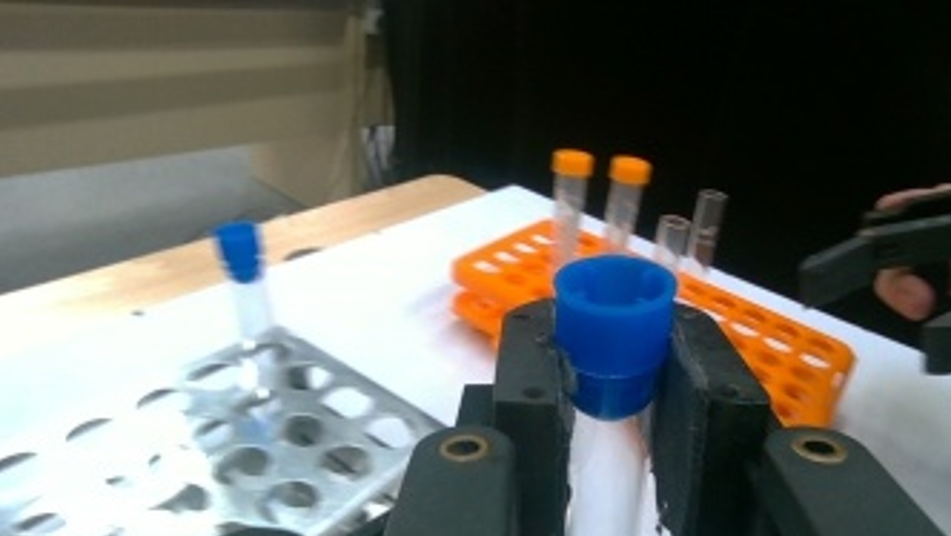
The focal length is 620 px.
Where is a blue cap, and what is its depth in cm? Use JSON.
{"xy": [614, 316], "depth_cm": 9.0}
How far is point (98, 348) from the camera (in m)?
0.355
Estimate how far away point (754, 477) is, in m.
0.079
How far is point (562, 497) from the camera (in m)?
0.084
